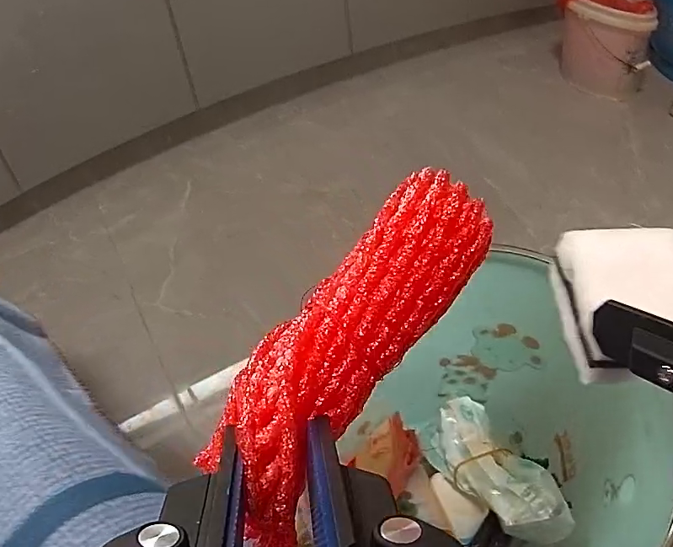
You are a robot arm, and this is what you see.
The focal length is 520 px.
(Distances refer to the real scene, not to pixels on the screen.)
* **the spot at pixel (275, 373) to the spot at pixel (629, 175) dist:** 111.6 centimeters
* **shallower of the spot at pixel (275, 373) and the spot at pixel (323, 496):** The spot at pixel (323, 496)
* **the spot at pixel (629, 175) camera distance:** 98.9 centimeters
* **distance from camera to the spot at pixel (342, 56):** 120.3 centimeters
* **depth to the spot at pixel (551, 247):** 86.7 centimeters
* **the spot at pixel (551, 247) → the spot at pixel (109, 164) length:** 90.8 centimeters
